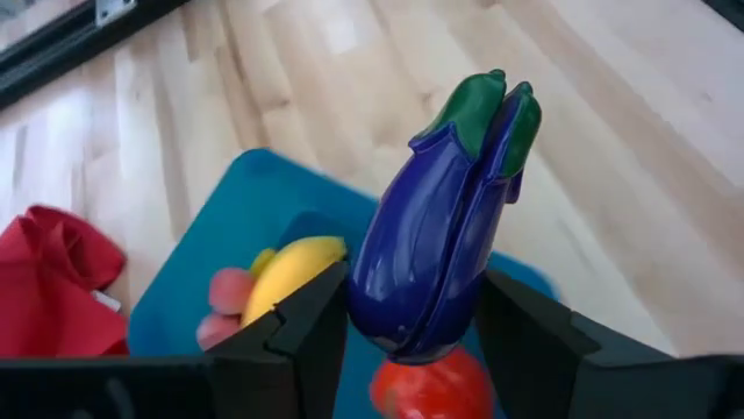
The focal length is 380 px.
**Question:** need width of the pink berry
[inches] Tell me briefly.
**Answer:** Around 1.0 inches across.

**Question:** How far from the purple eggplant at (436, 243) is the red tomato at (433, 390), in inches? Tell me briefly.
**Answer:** It's about 4.1 inches.

